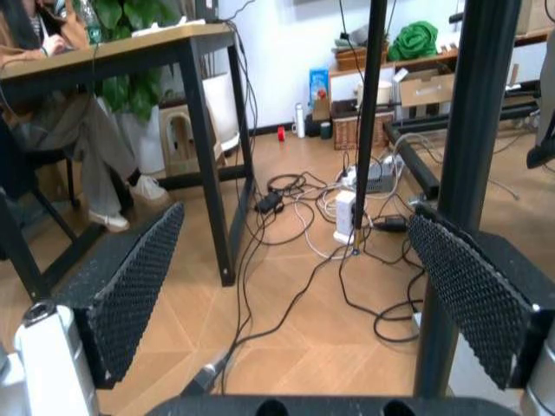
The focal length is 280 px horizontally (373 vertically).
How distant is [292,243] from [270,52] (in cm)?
168.9

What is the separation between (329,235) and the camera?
131.3cm

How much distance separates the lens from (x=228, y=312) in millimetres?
1047

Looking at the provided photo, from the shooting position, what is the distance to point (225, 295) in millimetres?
1120

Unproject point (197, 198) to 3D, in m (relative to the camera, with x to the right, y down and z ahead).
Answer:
(-0.532, -0.053, 1.856)

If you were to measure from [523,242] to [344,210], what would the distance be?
2.230 ft

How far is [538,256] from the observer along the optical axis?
1.012 metres

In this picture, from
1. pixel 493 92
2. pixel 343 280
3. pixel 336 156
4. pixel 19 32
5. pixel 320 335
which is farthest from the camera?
pixel 336 156

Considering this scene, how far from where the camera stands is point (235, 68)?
1.547 m

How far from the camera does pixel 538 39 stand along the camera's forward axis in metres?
2.043

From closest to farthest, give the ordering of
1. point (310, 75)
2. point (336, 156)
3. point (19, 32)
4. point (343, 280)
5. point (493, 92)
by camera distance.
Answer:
point (493, 92), point (343, 280), point (19, 32), point (336, 156), point (310, 75)

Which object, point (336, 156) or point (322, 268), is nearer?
point (322, 268)

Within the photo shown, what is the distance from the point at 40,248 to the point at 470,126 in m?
2.188

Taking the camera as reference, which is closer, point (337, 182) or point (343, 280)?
point (343, 280)

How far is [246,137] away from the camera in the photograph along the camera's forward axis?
168.7 centimetres

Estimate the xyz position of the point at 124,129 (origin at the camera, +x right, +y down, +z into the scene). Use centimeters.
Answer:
(-130.3, -51.1, 236.4)

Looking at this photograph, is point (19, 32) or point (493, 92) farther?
point (19, 32)

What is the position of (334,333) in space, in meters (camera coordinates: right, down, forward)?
(0.185, 0.301, 0.908)

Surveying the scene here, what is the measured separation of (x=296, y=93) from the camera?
2601mm

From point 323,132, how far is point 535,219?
57.98 inches

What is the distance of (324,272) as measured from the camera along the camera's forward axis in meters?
1.128

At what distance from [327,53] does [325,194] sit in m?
1.296

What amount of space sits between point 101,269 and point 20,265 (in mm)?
1496
